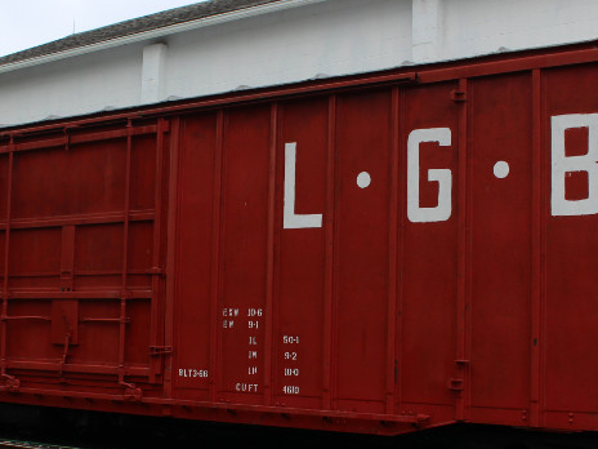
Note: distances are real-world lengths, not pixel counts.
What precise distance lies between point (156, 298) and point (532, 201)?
150 inches

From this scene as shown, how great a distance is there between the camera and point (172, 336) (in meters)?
8.42

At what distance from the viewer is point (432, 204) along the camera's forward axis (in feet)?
24.2

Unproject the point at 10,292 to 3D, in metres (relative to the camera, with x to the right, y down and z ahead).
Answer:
(-3.33, 0.78, 9.60)

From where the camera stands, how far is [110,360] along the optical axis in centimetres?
881

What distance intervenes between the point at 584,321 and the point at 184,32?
13.9 metres

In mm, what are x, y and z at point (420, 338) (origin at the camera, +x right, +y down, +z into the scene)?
(1037, 978, 7244)

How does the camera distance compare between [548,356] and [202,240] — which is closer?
[548,356]

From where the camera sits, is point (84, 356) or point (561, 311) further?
point (84, 356)

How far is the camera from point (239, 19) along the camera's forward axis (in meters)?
17.9

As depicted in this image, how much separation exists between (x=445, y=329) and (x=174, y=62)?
13358 millimetres

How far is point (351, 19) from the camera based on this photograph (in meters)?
16.6

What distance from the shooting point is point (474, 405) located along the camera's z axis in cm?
693

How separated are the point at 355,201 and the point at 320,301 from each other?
954 mm

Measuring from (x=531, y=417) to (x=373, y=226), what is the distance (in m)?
2.12

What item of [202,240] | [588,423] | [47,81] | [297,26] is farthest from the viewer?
[47,81]

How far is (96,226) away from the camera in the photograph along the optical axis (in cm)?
915

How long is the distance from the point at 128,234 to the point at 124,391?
5.40 ft

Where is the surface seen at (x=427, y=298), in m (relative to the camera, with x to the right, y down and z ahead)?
(1.09, 0.64, 7.27)

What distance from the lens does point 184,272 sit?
27.8 ft

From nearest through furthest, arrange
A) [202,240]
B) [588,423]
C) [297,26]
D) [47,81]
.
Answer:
[588,423]
[202,240]
[297,26]
[47,81]

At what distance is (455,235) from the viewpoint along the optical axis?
722 cm

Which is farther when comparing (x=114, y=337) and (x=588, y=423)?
(x=114, y=337)
